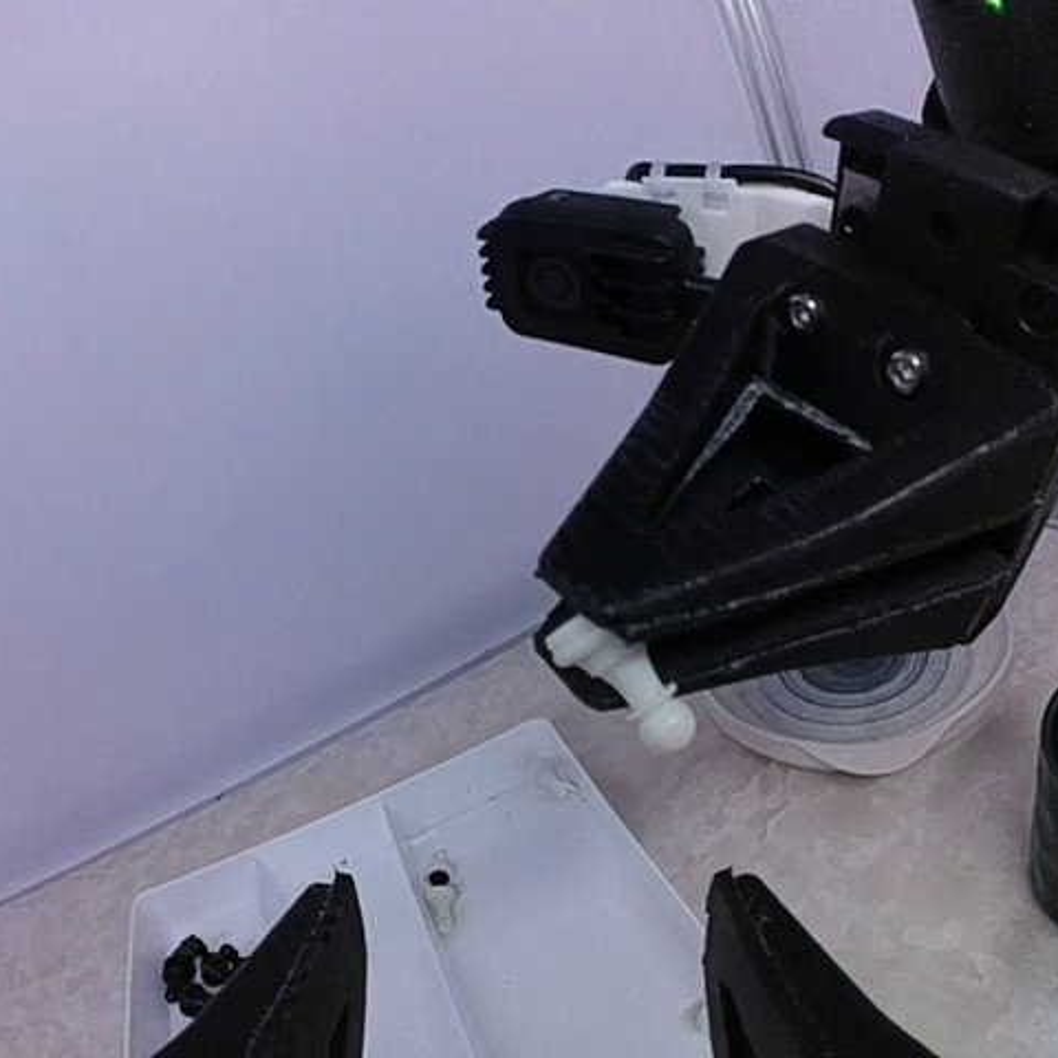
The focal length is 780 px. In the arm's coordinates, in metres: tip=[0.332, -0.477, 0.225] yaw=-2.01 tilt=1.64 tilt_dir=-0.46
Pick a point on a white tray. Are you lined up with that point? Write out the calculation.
White tray: at (571, 948)
Going straight down, the gripper lands: below the image
Offset right in the image ≈ -0.042 m
Offset up in the image ≈ 0.155 m
Image right, in the arm's axes = (cos(yaw), sin(yaw)) = (cos(-2.01), sin(-2.01)) = (-0.425, -0.905)
Image up, in the arm's axes = (-sin(yaw), cos(yaw)) = (0.905, -0.425)
Move = offset right * image right + offset up * image up = -0.042 * (-0.425, -0.905) + 0.155 * (0.905, -0.425) = (0.158, -0.028) m
New position = tip + move = (0.332, -0.477) + (0.158, -0.028) = (0.490, -0.505) m
Distance to move = sqrt(0.158^2 + (-0.028)^2) = 0.160 m
Lined up (within 0.02 m)? 0.160 >= 0.02, so no
